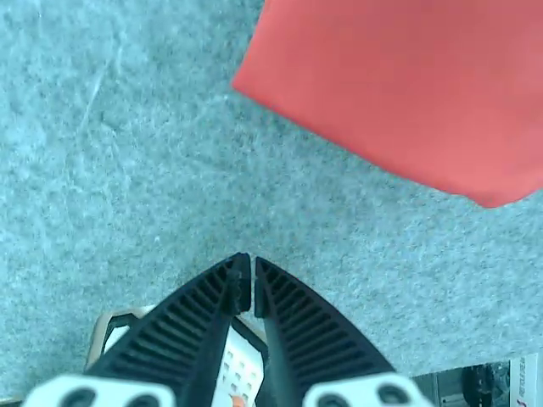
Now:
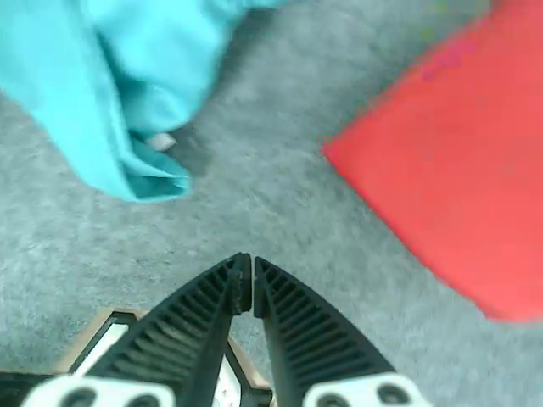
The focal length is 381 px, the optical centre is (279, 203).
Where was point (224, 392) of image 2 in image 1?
[242, 363]
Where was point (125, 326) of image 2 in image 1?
[125, 328]
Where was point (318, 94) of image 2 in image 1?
[211, 25]
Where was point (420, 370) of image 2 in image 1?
[449, 286]
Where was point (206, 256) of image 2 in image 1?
[172, 237]
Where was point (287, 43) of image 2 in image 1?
out of view
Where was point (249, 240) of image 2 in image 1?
[208, 207]
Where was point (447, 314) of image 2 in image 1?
[457, 217]
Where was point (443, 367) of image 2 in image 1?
[474, 275]
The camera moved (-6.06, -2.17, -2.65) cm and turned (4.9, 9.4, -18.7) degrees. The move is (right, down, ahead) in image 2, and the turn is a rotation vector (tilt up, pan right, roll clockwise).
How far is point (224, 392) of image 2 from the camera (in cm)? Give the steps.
Match in image 1: (242, 363)
Lens distortion: small
With the camera's turn undone = (242, 363) rotated by (-4.9, -9.4, 18.7) degrees = (116, 377)
Parallax in x = 116 - 224 = -108 px
Pixels from centre = 116 - 279 = -163 px
Depth = (focal length * move right - pixels from centre * move ahead) / parallax = (381 * (-6.06) - (-163) * (-2.65)) / (-108) = (-2308.86 - 431.95) / (-108) = -2740.81 / (-108) = 25.4 cm
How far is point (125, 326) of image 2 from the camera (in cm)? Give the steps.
Match in image 1: (125, 328)
Lens distortion: small
With the camera's turn undone = (125, 328) rotated by (-4.9, -9.4, 18.7) degrees = (-2, 304)
Parallax in x = -2 - 125 = -127 px
Pixels from centre = -2 - 279 = -281 px
Depth = (focal length * move right - pixels from centre * move ahead) / parallax = (381 * (-6.06) - (-281) * (-2.65)) / (-127) = (-2308.86 - 744.65) / (-127) = -3053.51 / (-127) = 24.0 cm
